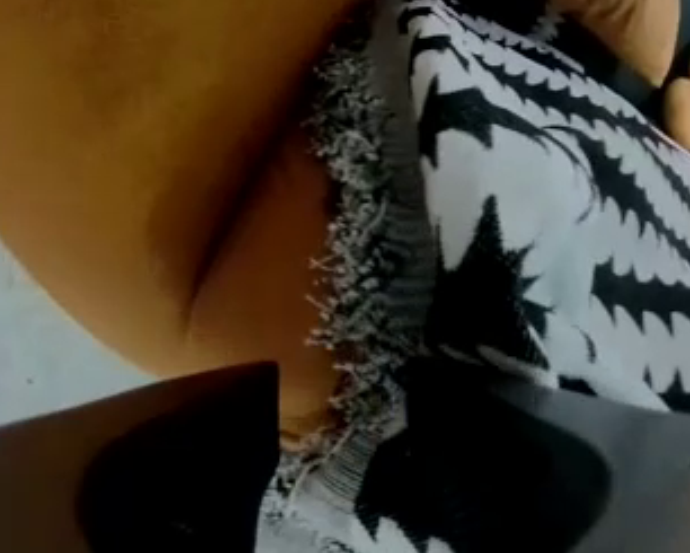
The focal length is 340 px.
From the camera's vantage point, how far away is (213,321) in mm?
135

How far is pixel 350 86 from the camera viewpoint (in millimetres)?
150

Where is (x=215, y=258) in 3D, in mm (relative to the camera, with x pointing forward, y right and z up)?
(143, -56, 7)

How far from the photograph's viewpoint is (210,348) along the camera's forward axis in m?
0.134

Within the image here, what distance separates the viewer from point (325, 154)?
145 mm

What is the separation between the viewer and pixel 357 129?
0.144 m

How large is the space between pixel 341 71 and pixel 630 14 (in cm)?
32.7

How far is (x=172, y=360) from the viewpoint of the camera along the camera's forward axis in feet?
0.451

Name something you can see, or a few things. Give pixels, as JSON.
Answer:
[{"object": "fringe", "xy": [348, 233]}]

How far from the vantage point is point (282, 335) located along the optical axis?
0.131 m

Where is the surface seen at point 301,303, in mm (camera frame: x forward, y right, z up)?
(132, -17, -11)

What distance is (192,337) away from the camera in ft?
0.447

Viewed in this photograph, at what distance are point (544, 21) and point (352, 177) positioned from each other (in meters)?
0.500
